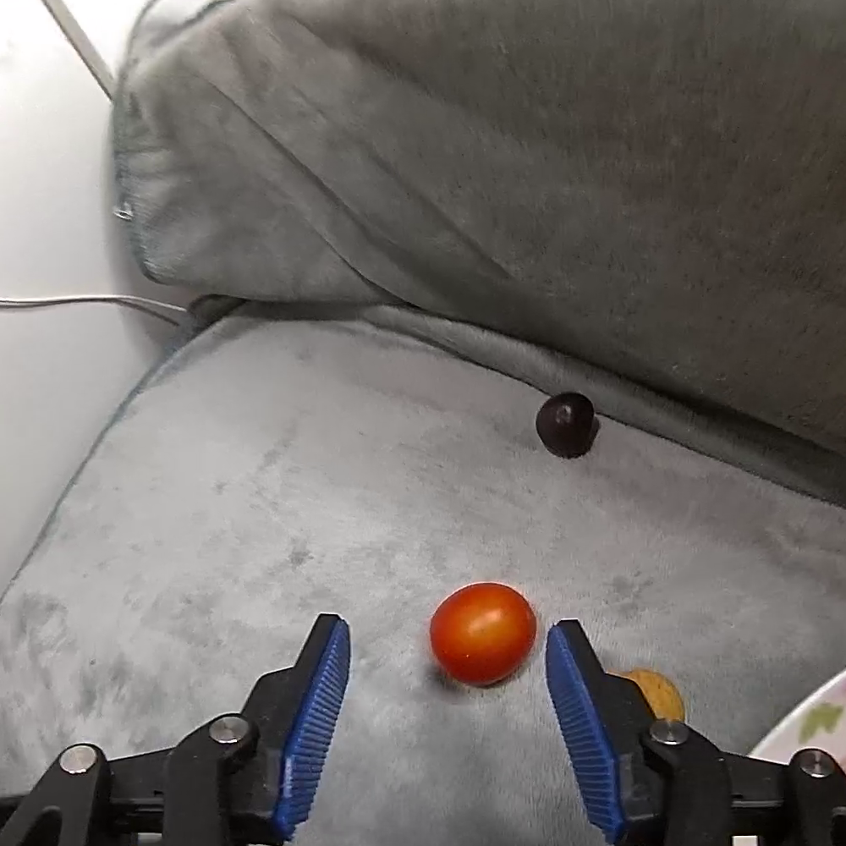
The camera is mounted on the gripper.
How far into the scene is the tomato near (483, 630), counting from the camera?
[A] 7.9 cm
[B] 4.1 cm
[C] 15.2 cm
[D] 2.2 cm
[C]
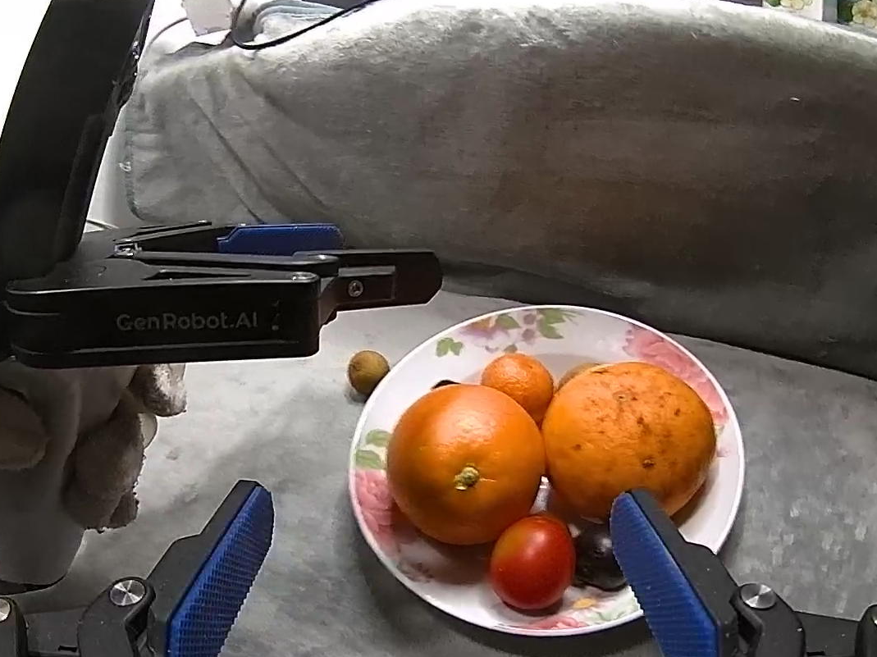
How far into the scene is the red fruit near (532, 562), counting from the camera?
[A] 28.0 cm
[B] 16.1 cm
[B]
